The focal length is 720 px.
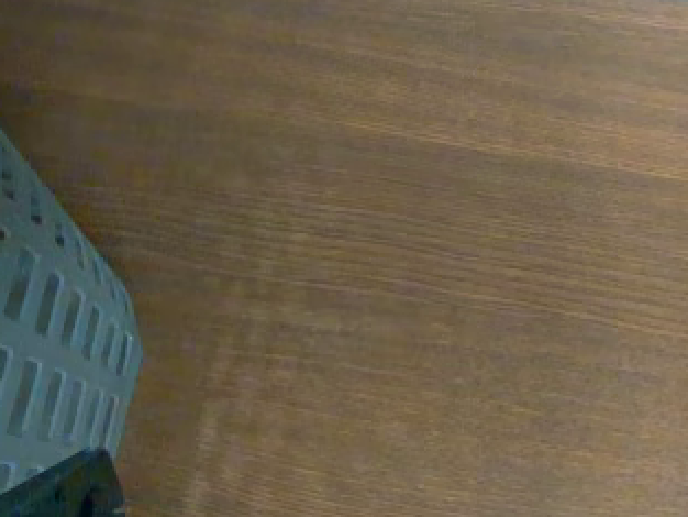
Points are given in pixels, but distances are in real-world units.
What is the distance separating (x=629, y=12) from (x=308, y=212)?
0.268m

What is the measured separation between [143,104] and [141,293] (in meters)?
0.132

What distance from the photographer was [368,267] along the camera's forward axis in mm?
441

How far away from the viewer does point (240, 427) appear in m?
0.420

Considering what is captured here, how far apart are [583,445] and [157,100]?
0.351 m

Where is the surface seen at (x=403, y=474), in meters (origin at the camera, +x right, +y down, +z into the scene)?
(0.034, 0.119, 0.398)

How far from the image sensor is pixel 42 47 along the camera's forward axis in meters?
0.530

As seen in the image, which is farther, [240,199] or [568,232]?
[240,199]

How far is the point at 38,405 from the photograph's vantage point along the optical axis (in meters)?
0.309

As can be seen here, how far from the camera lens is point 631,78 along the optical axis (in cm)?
46.0

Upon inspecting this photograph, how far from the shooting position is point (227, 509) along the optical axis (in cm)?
40.7

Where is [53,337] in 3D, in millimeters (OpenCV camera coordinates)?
(-115, 32, 317)

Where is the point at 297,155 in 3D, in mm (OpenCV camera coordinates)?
(-28, -67, 474)

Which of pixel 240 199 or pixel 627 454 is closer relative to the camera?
pixel 627 454

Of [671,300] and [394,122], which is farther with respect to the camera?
[394,122]

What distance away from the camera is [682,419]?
38.3cm

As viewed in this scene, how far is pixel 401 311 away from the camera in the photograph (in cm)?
42.9

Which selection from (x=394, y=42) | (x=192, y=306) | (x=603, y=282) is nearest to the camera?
(x=603, y=282)

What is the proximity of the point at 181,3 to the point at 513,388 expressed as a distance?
0.354 metres

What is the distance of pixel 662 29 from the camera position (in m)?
0.469

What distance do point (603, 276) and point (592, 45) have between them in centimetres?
17.0

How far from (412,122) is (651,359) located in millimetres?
215

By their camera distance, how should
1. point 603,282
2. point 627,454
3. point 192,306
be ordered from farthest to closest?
point 192,306, point 603,282, point 627,454
